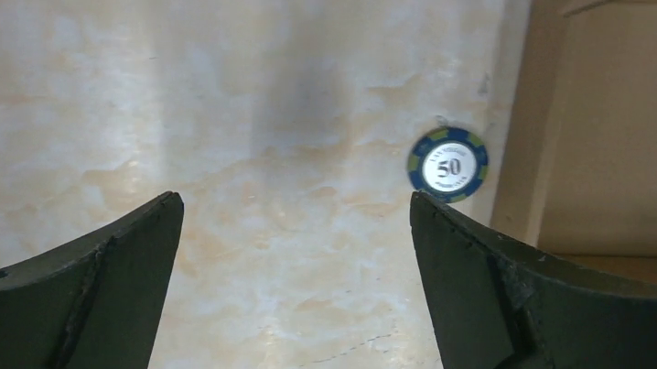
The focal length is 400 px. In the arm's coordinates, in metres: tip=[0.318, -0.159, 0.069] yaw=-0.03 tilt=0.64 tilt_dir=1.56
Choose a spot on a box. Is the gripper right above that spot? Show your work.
Box: at (586, 197)
Where the gripper would land: (296, 165)
Gap right in the picture ≈ 0.152 m
Gap up in the picture ≈ -0.016 m
Picture right, in the arm's axes = (cos(yaw), sin(yaw)) = (cos(-0.03), sin(-0.03)) = (1.000, -0.030)
Picture up, in the arm's axes = (-sin(yaw), cos(yaw)) = (0.030, 1.000)
Move = gap right * picture right + gap up * picture up = 0.152 * (1.000, -0.030) + (-0.016) * (0.030, 1.000) = (0.152, -0.021) m
Goal = tip + move = (0.318, -0.159) + (0.152, -0.021) = (0.470, -0.180) m
Length of the move = sqrt(0.152^2 + (-0.021)^2) = 0.153 m
Lined up (within 0.02 m)? 0.153 >= 0.02, so no
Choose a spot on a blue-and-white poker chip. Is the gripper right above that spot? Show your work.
Blue-and-white poker chip: at (448, 156)
Where the gripper would land: (296, 165)
Gap right in the picture ≈ 0.076 m
Gap up in the picture ≈ 0.005 m
Picture right, in the arm's axes = (cos(yaw), sin(yaw)) = (cos(-0.03), sin(-0.03)) = (1.000, -0.030)
Picture up, in the arm's axes = (-sin(yaw), cos(yaw)) = (0.030, 1.000)
Move = gap right * picture right + gap up * picture up = 0.076 * (1.000, -0.030) + 0.005 * (0.030, 1.000) = (0.076, 0.003) m
Goal = tip + move = (0.318, -0.159) + (0.076, 0.003) = (0.394, -0.156) m
Length of the move = sqrt(0.076^2 + 0.003^2) = 0.076 m
Lined up (within 0.02 m)? 0.076 >= 0.02, so no
